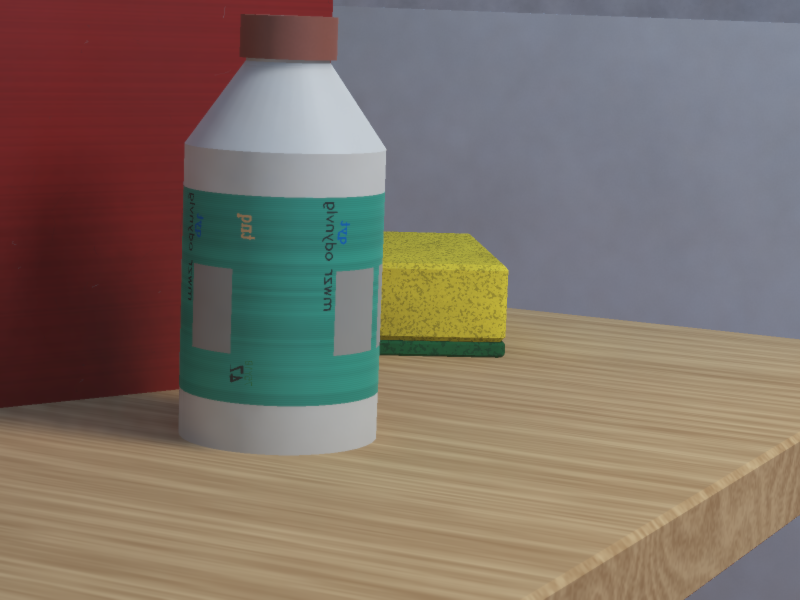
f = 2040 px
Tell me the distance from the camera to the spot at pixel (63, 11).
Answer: 0.662 meters
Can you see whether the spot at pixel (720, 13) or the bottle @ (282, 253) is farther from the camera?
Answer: The spot at pixel (720, 13)
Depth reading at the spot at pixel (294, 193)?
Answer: 0.601 meters
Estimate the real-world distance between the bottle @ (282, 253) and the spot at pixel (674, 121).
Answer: 0.578 meters
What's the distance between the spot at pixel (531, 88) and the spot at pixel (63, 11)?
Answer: 0.551 meters
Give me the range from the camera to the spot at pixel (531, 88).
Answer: 1.180 meters
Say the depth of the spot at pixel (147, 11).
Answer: 0.681 meters
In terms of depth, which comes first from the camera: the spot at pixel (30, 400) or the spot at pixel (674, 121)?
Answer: The spot at pixel (30, 400)
